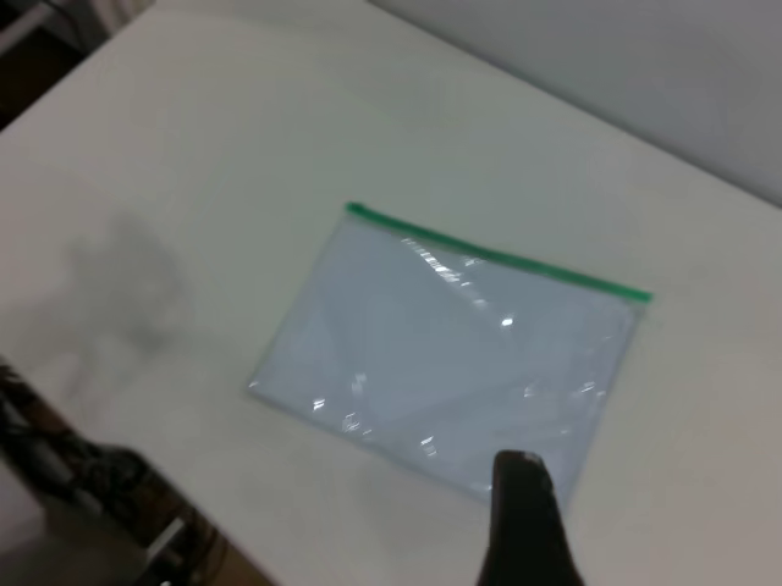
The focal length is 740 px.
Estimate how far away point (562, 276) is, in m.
0.717
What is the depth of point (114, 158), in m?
0.883
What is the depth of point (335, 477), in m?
0.668
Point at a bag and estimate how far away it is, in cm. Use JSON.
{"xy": [452, 348], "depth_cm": 70.3}
